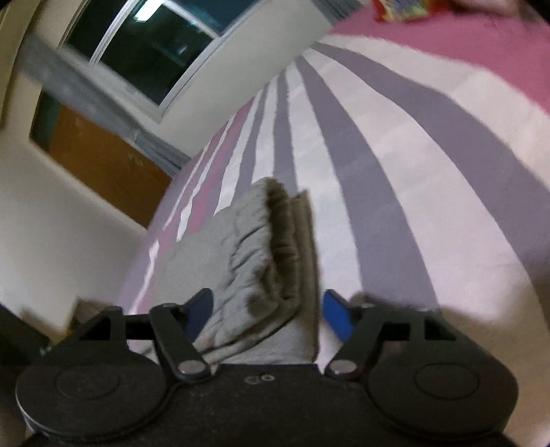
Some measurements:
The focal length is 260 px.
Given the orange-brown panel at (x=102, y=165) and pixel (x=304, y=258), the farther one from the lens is the orange-brown panel at (x=102, y=165).
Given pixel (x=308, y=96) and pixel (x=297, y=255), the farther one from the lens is pixel (x=308, y=96).
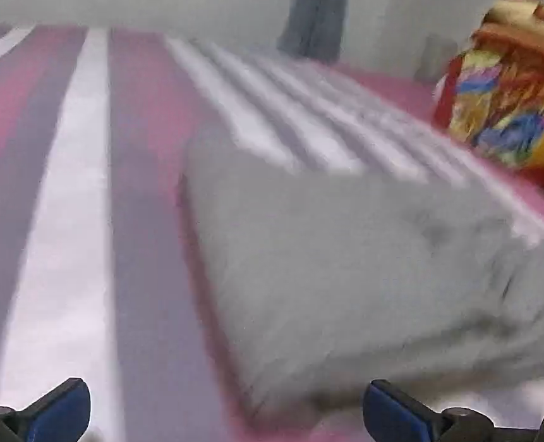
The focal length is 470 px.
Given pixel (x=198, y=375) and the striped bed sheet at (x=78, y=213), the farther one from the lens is the striped bed sheet at (x=78, y=213).
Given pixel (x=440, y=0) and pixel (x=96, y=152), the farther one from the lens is pixel (x=440, y=0).
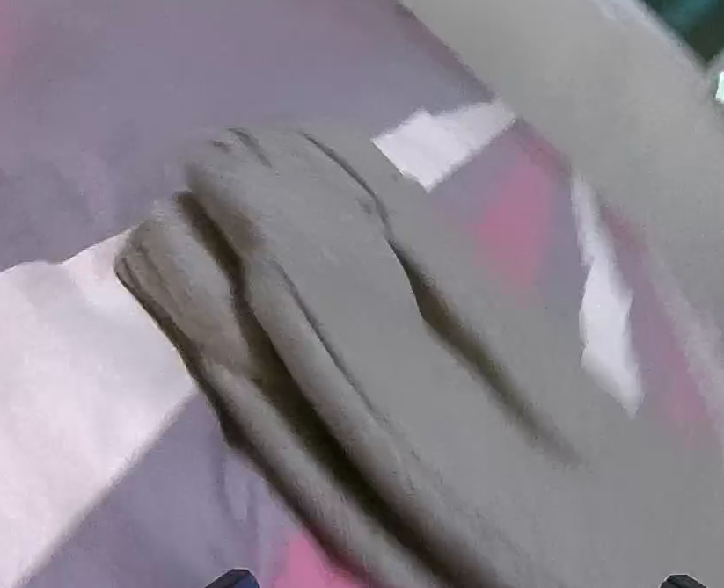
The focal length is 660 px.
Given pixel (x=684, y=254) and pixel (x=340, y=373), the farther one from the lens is pixel (x=684, y=254).
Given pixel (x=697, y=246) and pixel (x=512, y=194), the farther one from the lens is pixel (x=697, y=246).
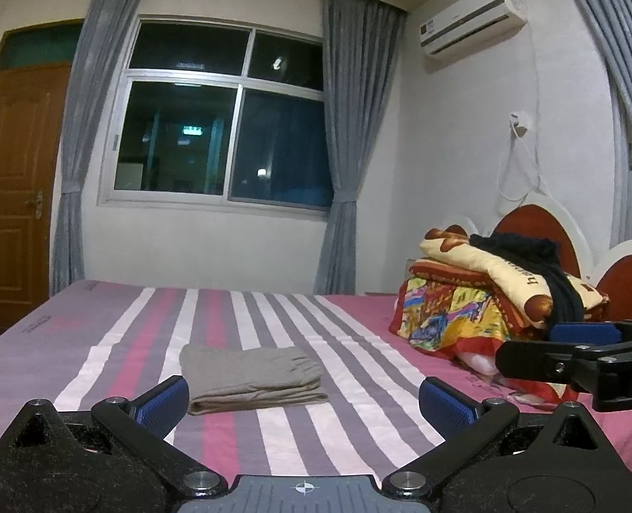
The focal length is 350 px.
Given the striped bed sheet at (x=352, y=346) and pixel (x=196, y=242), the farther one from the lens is pixel (x=196, y=242).
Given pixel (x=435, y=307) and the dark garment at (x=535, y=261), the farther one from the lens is pixel (x=435, y=307).
